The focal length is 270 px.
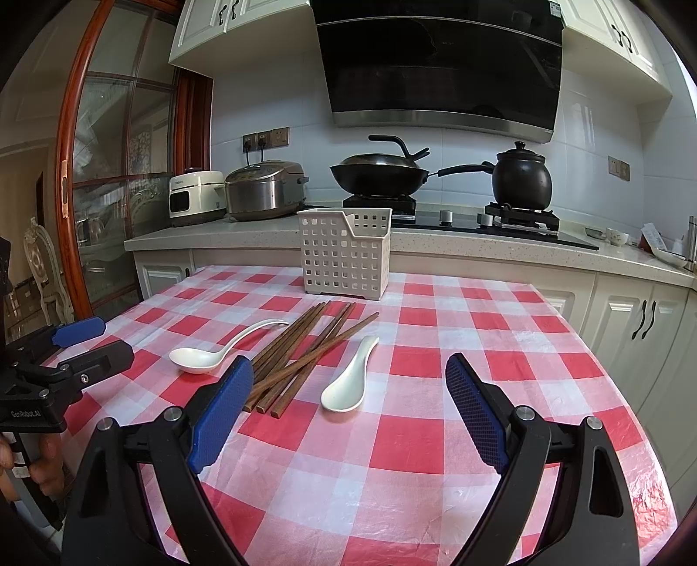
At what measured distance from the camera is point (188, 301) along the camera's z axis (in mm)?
457

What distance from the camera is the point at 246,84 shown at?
1017mm

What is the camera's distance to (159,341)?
0.32m

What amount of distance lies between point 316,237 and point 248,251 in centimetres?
29.7

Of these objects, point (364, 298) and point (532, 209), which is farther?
point (532, 209)

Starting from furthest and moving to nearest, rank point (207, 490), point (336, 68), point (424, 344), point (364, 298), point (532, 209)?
point (336, 68)
point (532, 209)
point (364, 298)
point (424, 344)
point (207, 490)

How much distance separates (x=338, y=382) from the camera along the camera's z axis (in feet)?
0.80

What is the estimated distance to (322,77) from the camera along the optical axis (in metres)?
0.95

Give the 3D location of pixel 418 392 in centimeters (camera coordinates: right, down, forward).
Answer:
(6.7, 10.2, 24.2)

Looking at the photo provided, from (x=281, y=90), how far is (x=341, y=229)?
1.08m

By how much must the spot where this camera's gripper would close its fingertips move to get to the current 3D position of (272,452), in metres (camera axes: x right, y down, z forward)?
(-0.062, 0.093, 0.047)

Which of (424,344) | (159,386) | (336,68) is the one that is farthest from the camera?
(336,68)

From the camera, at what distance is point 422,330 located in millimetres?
354

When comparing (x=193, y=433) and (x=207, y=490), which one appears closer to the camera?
(x=193, y=433)

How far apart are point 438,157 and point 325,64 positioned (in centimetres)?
59.8

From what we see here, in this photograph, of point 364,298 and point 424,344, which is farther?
point 364,298

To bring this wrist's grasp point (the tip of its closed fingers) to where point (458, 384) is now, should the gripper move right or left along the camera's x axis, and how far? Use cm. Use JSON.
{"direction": "right", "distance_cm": 4.4}

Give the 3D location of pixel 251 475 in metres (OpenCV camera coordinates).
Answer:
(-0.073, 0.138, 0.153)

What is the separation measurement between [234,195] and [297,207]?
0.25 metres

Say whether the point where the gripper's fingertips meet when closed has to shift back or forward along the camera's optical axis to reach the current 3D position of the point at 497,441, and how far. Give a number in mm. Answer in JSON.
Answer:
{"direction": "back", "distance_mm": 66}

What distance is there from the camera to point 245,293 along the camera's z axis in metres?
0.50

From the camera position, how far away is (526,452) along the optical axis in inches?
2.05

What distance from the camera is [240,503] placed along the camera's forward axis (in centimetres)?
12.8

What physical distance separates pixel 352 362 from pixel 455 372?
0.563ft

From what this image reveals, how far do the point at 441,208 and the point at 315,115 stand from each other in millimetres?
698

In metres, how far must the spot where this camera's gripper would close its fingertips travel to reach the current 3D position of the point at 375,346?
0.20

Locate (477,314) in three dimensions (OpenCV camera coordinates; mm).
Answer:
(203, 42, 395)
